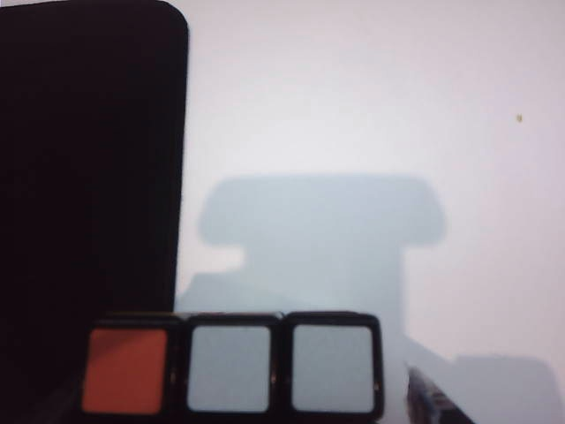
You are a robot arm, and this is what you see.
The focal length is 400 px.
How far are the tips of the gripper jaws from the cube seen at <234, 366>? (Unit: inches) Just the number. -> 0.8
